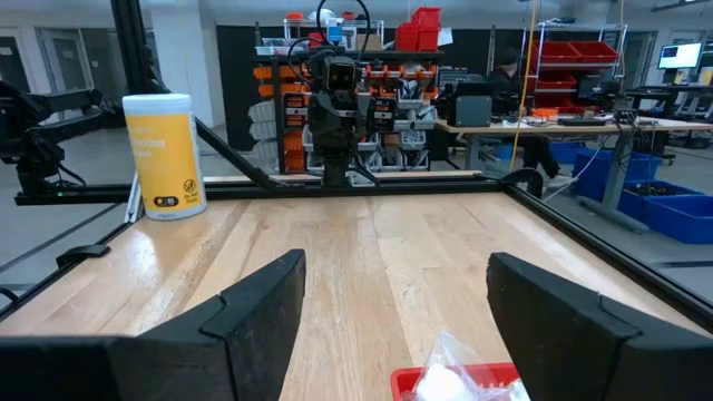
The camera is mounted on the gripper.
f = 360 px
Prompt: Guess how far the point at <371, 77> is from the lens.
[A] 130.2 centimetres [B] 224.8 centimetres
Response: [B]

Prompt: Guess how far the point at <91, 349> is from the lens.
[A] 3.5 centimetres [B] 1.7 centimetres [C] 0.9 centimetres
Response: [A]

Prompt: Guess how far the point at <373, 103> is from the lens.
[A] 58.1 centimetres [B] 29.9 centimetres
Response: [A]

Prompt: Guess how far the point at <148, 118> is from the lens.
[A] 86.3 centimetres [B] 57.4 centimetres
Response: [B]

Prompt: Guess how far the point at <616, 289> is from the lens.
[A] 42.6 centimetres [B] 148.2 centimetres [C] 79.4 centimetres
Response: [A]

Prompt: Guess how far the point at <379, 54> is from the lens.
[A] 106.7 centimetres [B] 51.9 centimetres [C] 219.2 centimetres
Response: [C]

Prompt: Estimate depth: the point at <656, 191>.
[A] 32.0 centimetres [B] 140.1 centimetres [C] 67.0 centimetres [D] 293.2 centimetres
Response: [D]

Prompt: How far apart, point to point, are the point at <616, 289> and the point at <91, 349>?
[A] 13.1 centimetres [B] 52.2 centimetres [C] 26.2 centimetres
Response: [B]

